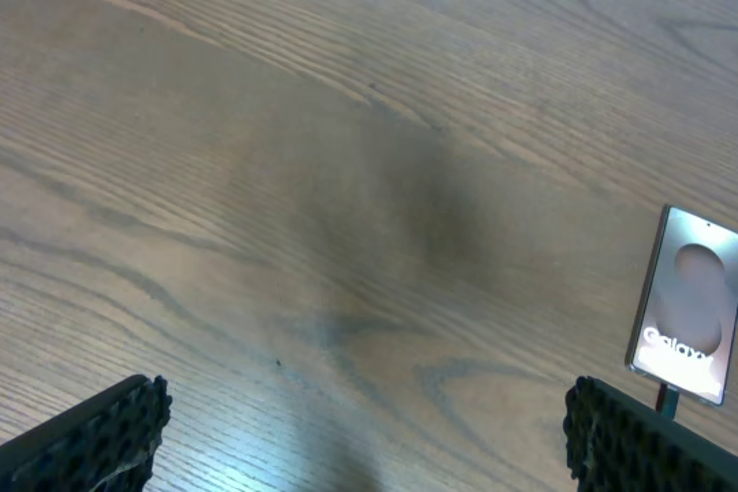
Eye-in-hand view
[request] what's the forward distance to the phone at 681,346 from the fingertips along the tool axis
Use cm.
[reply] 22.7 cm.
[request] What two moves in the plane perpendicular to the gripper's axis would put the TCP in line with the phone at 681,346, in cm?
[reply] Right: 26.6 cm, then down: 16.7 cm.
